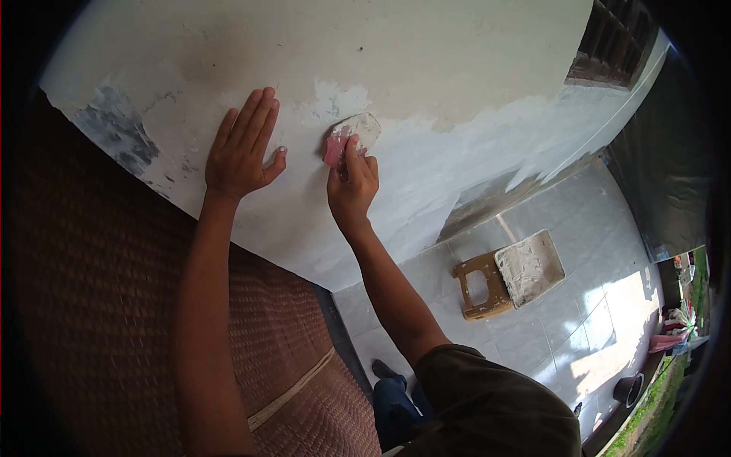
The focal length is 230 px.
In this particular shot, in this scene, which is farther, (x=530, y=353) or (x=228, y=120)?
(x=530, y=353)

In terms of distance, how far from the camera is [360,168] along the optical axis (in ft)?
1.123

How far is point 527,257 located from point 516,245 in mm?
87

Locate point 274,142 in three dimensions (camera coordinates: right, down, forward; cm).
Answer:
(-13.0, -13.1, 29.9)

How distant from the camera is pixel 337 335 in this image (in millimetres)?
1313

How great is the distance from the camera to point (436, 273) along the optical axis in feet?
4.612

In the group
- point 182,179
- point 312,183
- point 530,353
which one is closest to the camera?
point 182,179

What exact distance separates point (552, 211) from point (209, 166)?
7.102 feet

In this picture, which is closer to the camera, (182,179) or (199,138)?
(199,138)

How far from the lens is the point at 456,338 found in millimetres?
1237

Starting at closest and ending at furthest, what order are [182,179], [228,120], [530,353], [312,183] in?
[228,120], [182,179], [312,183], [530,353]

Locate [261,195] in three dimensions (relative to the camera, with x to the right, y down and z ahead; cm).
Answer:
(-18.9, -7.0, 39.3)

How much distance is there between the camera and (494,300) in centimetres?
93.5

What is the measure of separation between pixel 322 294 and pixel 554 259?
4.572 ft

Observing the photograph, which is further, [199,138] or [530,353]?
[530,353]

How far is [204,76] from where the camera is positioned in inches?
6.25

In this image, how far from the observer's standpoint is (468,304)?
1183 millimetres

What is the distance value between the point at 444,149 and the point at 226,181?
1.476 ft

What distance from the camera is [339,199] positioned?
0.361m

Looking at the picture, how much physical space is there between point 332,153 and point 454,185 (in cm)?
50.9

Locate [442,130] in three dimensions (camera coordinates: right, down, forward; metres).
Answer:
(0.158, -0.212, 0.424)

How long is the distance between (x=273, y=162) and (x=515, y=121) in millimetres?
582

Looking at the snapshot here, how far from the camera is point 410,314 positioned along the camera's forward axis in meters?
0.354
